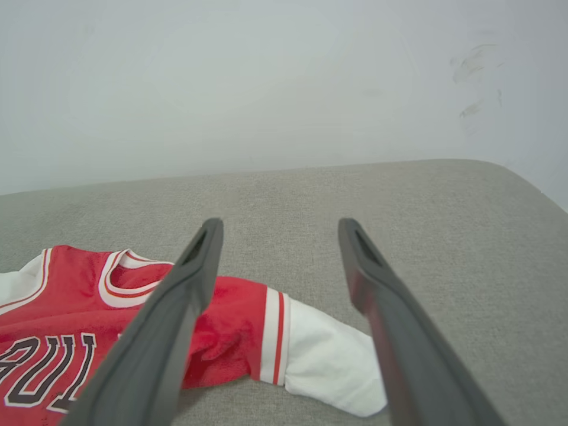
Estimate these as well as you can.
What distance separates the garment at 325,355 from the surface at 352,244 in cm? 13.8 centimetres.
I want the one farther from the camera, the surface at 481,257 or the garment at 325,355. The surface at 481,257.
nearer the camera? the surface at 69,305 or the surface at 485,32 The surface at 69,305.
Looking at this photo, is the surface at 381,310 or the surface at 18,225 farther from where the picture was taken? The surface at 18,225.
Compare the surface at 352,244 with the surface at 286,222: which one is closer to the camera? The surface at 352,244.
